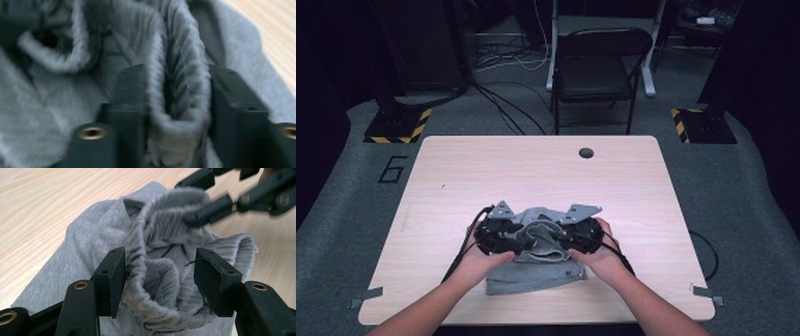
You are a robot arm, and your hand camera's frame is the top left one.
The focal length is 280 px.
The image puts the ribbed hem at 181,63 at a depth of 94 mm.
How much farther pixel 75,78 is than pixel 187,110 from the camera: 64 mm.
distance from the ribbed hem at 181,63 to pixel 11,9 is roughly 53 mm
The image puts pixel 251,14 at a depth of 236 mm.
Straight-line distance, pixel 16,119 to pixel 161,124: 79 mm.
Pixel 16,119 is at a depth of 128 mm.
